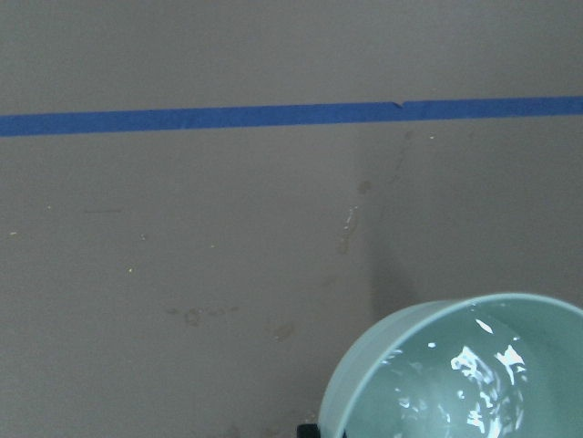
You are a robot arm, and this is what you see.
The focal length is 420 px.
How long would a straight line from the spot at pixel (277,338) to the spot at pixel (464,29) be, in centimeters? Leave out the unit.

18.6

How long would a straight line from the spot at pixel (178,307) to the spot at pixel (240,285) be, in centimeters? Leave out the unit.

3.2

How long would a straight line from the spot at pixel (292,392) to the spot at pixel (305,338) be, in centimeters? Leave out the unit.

2.8

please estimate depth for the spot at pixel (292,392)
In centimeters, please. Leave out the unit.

21.4

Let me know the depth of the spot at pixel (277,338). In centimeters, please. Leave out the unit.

21.3

